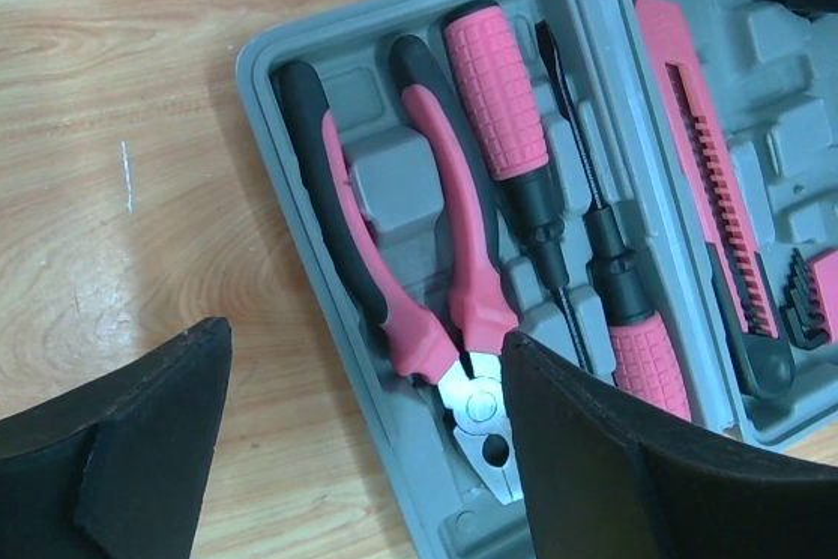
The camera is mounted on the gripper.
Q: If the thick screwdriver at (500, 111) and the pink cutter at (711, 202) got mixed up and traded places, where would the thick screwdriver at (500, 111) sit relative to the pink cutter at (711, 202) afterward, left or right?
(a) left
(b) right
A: (b)
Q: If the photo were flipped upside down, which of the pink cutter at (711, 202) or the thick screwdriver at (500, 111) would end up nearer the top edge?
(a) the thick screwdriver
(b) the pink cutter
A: (b)
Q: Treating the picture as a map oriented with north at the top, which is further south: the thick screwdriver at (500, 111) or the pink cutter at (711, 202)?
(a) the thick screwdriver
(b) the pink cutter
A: (b)
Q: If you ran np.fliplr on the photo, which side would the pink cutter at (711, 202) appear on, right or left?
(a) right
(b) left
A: (b)
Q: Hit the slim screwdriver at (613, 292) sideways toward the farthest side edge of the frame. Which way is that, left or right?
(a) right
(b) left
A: (b)
